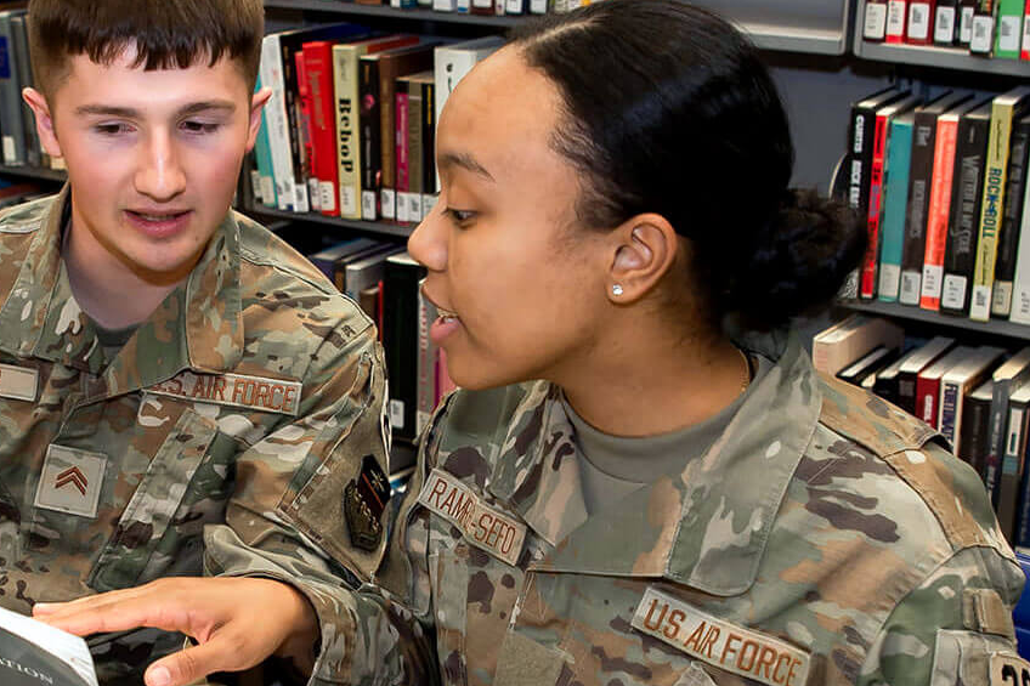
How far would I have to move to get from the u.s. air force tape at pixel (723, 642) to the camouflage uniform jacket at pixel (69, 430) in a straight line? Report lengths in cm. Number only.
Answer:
58
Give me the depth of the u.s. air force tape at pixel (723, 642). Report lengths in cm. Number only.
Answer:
139
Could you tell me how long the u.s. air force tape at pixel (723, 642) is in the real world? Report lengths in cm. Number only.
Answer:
12
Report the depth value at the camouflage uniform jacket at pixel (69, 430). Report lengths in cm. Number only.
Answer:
173
